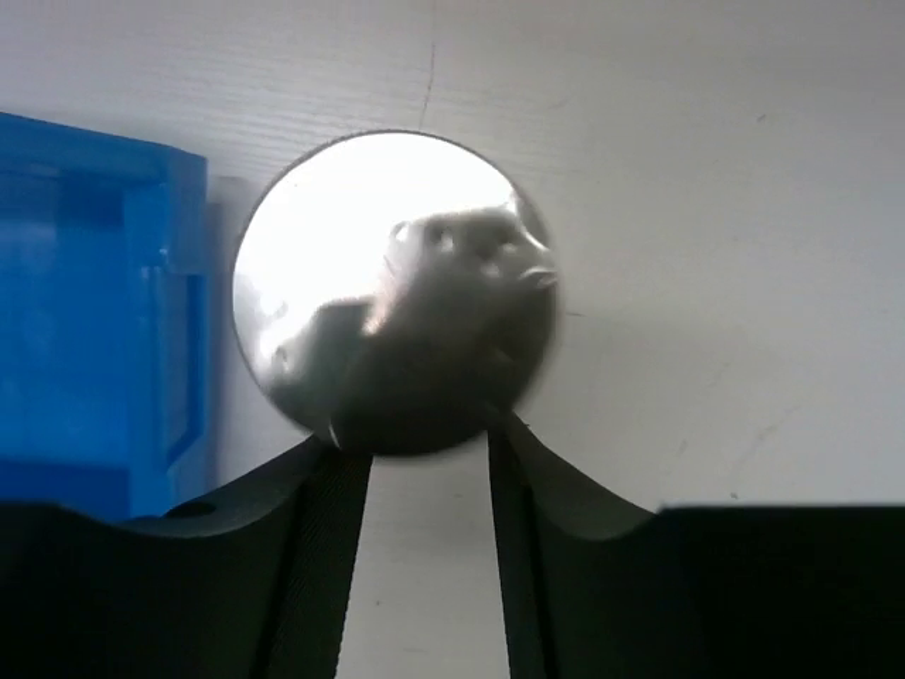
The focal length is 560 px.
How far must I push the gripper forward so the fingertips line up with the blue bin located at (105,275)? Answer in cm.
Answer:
Around 9.2 cm
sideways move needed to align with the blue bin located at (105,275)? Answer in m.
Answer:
0.145 m to the left
